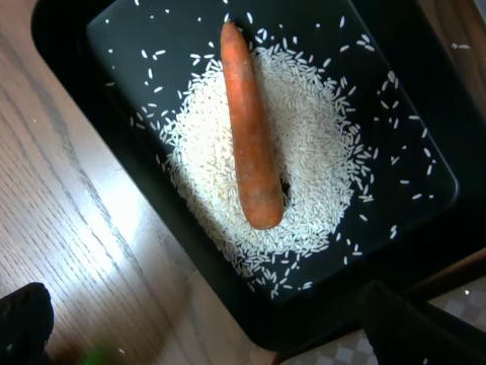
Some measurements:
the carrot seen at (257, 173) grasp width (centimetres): 2.2
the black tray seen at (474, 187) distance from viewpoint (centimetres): 21.5
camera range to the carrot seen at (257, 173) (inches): 8.3
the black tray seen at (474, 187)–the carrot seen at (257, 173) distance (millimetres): 145
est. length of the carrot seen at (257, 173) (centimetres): 12.8
